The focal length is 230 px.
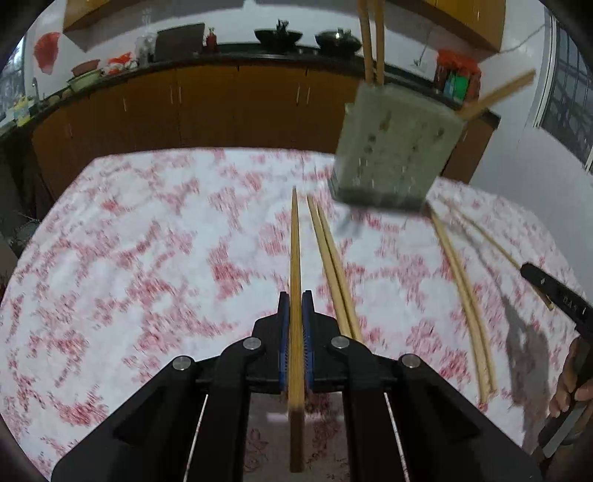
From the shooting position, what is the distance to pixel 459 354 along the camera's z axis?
0.150 m

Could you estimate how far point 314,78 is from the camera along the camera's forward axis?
1.051 metres

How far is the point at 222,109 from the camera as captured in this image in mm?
1149

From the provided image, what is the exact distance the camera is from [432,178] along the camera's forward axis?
9.70 inches

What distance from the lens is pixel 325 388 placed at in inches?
2.51

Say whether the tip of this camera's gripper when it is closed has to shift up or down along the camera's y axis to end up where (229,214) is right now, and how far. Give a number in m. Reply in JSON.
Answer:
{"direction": "up", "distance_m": 0.063}

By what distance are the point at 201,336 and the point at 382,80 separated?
0.255 meters

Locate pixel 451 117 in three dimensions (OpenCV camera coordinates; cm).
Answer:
(16.7, -13.2, 17.7)

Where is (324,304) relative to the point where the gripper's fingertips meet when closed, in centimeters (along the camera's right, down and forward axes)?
(2.3, 1.7, 4.7)

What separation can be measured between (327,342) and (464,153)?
2.001m

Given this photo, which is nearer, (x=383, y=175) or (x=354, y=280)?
(x=354, y=280)

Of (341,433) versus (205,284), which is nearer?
(341,433)

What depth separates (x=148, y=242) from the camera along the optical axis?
0.193 meters

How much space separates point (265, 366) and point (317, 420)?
0.092m

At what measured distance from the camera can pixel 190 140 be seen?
127.5 cm

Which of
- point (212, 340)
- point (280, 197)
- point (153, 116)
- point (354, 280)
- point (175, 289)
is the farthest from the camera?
point (153, 116)

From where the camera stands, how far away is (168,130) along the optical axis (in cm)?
119.3

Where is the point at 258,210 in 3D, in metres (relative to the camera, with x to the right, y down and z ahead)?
(-0.041, -0.033, 0.243)

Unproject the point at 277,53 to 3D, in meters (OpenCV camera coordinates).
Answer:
(-0.111, -1.111, 1.023)

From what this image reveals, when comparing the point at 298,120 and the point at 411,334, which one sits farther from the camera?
the point at 298,120

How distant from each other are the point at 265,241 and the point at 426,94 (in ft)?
5.084

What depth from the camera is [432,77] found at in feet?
4.541

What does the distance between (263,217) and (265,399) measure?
171 mm

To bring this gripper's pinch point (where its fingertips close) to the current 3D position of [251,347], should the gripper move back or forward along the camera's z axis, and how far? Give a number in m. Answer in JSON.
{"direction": "back", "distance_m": 0.058}

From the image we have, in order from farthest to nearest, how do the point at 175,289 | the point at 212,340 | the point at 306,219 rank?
the point at 306,219 > the point at 175,289 > the point at 212,340

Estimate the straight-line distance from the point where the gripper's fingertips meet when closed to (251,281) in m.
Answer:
0.063

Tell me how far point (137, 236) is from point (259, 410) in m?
0.196
